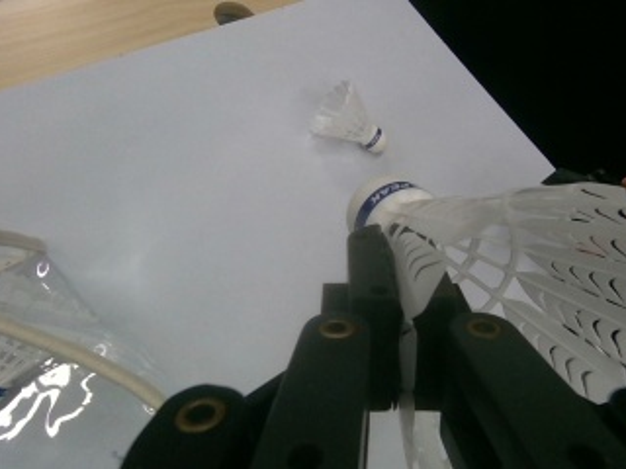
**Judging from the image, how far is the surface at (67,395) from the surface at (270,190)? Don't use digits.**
twenty-two centimetres

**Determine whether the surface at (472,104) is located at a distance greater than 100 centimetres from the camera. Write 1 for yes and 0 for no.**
0

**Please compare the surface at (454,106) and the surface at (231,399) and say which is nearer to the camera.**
the surface at (231,399)

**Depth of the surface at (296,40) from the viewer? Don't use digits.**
forty-nine centimetres

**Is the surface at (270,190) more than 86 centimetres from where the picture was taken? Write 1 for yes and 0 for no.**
0

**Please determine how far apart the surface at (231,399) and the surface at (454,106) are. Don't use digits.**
fifty-six centimetres

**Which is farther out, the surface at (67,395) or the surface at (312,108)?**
the surface at (312,108)

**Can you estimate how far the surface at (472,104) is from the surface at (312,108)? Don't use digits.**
twenty-four centimetres

